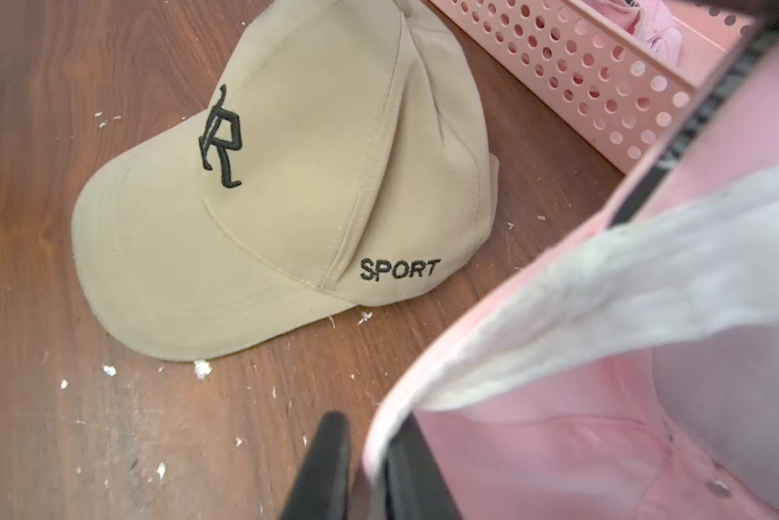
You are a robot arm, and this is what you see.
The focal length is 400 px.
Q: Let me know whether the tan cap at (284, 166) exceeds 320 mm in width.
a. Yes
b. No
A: b
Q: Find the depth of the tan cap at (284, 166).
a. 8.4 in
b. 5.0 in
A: a
